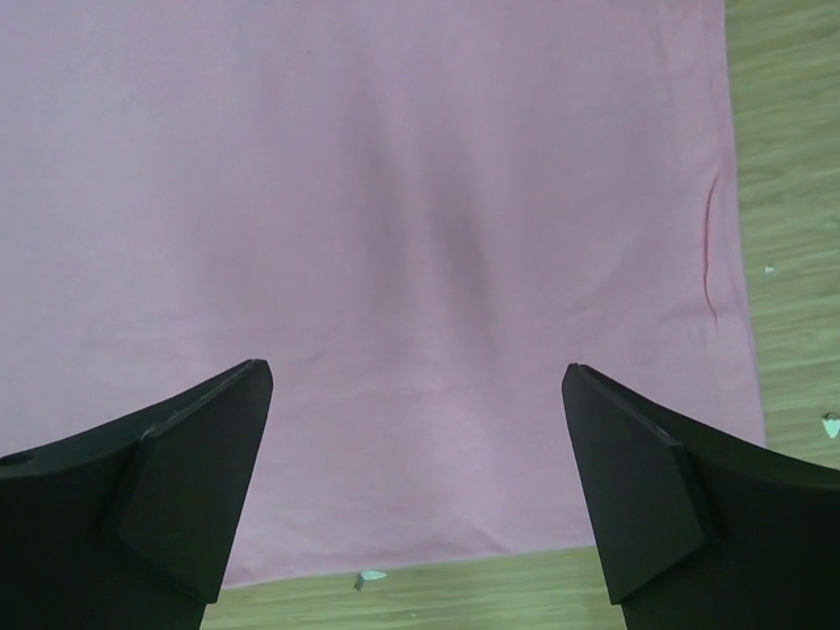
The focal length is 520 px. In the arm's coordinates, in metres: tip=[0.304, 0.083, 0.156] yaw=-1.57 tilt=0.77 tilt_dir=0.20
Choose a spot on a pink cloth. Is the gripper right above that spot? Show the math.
Pink cloth: at (424, 204)
Spot straight below the gripper: (462, 317)
Gap right in the picture ~ -0.022 m
Gap up in the picture ~ 0.062 m
Picture right, in the arm's axes = (cos(yaw), sin(yaw)) = (cos(-1.57), sin(-1.57)) = (0.001, -1.000)
Picture up, in the arm's axes = (-sin(yaw), cos(yaw)) = (1.000, 0.001)
Move = gap right * picture right + gap up * picture up = -0.022 * (0.001, -1.000) + 0.062 * (1.000, 0.001) = (0.062, 0.022) m
New position = tip + move = (0.304, 0.083) + (0.062, 0.022) = (0.366, 0.105) m
Length of the move = sqrt(0.062**2 + 0.022**2) = 0.066 m
Lined up (within 0.02 m)? 0.066 >= 0.02, so no
